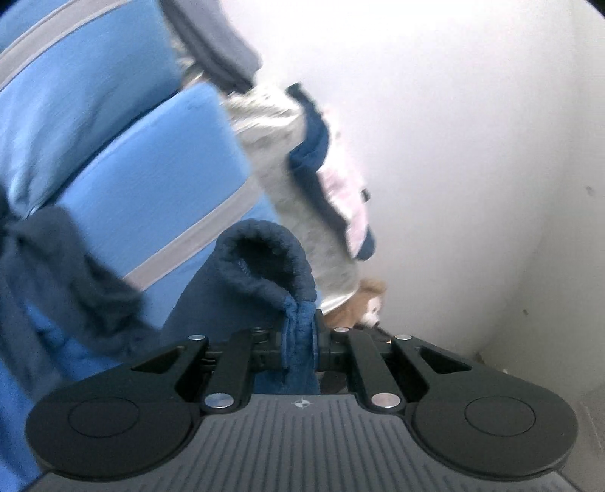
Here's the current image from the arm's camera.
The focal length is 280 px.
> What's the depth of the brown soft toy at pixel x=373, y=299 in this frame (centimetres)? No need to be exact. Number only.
105
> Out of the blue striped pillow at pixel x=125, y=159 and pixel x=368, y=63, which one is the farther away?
pixel x=368, y=63
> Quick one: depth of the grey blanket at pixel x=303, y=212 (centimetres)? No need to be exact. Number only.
62
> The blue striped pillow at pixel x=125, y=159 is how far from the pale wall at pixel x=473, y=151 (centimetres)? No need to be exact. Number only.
102
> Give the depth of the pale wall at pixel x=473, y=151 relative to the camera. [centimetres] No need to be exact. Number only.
83
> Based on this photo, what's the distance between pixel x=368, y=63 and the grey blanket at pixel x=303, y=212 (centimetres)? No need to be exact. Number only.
42
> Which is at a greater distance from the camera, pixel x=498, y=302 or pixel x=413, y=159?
pixel x=498, y=302
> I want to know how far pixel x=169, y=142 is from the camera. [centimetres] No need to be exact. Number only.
32
